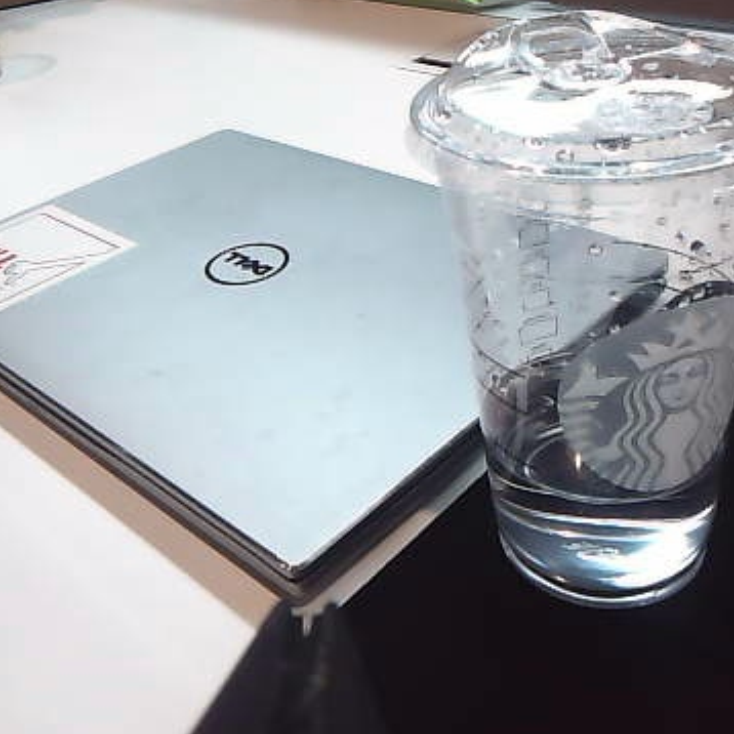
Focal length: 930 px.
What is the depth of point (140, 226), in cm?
49.5
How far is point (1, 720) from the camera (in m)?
0.26
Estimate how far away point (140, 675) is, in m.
0.27
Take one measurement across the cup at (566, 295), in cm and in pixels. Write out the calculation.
Real size: about 15.8 cm
Edges: (501, 545), (639, 21)
Size in the image = sqrt((639 - 501)^2 + (545 - 21)^2) = 542 px
